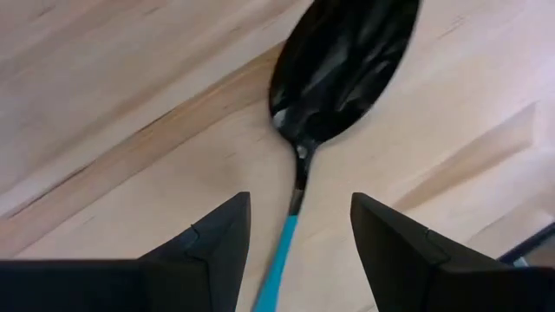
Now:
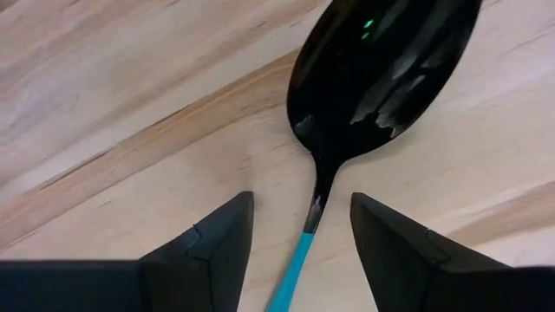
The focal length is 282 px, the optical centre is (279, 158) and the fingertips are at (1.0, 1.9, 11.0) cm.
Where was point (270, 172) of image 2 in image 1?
[253, 164]
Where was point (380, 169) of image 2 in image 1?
[347, 148]
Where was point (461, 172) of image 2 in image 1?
[408, 143]
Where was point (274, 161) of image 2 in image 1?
[256, 154]
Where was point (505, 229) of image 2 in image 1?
[438, 188]
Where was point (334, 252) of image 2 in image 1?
[315, 230]
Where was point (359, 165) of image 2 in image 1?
[330, 147]
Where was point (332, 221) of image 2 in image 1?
[313, 201]
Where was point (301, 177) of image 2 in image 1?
[281, 165]
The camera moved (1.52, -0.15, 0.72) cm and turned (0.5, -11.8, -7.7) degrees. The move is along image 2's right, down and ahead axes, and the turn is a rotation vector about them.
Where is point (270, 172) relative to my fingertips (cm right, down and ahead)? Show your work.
Same point in image 1: (253, 164)
Lens distortion: small
Without the rotation = (253, 164) rotated by (-0.5, 11.8, 7.7) degrees = (310, 167)
Shift in x = 310 − 270 = 40 px
Pixels from centre = 310 − 279 = 31 px
Depth = (focal length × move right − pixels from centre × move ahead) / shift = (282 × 1.52 − 31 × 0.72) / 40 = (428.64 − 22.32) / 40 = 406.32 / 40 = 10.2 cm
Right of the camera = (x − centre x) × depth / focal length = (270 − 279) × 10.2 / 282 = -0.3 cm
Down from the camera = (y − centre y) × depth / focal length = (172 − 158) × 10.2 / 282 = 0.5 cm
From the fingertips = (right, down, depth) − fingertips = (-0.3, 0.5, 10.2) − (1.0, 1.9, 11.0) = (-1.3, -1.4, -0.8) cm
If I closed now, would that point be between the fingertips? maybe
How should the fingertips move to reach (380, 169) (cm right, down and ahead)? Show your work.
Same point in image 1: (347, 148)
Lens distortion: small
Without the rotation = (347, 148) rotated by (-0.5, 11.8, 7.7) degrees = (413, 164)
Shift in x = 413 − 380 = 33 px
Pixels from centre = 413 − 279 = 134 px
Depth = (focal length × move right − pixels from centre × move ahead) / shift = (282 × 1.52 − 134 × 0.72) / 33 = (428.64 − 96.48) / 33 = 332.16 / 33 = 10.1 cm
Right of the camera = (x − centre x) × depth / focal length = (380 − 279) × 10.1 / 282 = 3.6 cm
Down from the camera = (y − centre y) × depth / focal length = (169 − 158) × 10.1 / 282 = 0.4 cm
From the fingertips = (right, down, depth) − fingertips = (3.6, 0.4, 10.1) − (1.0, 1.9, 11.0) = (2.6, -1.5, -0.9) cm
If I closed now, would that point be between the fingertips? maybe
